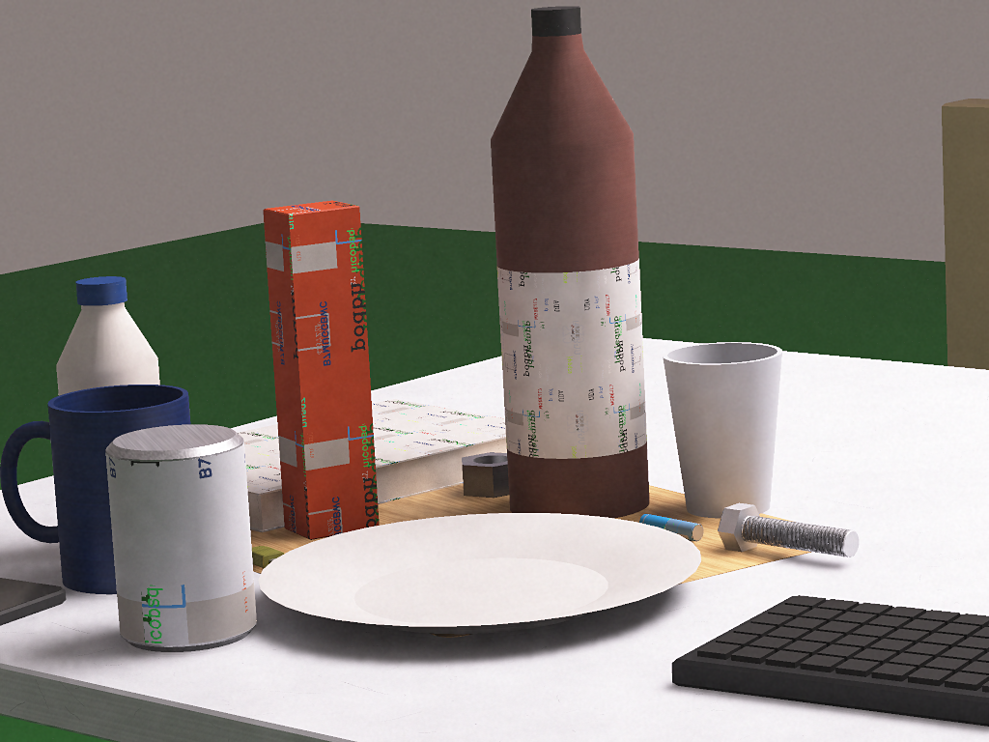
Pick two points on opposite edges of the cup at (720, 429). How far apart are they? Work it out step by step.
Real size ≈ 6.2 cm
Opposite edges: (674, 429), (776, 429)
Apparent size = 776 − 674 = 102 px
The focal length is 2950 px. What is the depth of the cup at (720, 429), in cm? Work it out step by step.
Distance = focal length × real size ÷ apparent size = 2950 × 6.2 ÷ 102 = 179.3 cm
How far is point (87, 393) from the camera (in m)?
1.747
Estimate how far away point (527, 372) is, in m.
1.801
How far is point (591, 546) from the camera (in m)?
1.706
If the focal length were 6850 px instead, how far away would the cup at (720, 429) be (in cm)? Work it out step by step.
Distance = focal length × real size ÷ apparent size = 6850 × 6.2 ÷ 102 = 416.4 cm
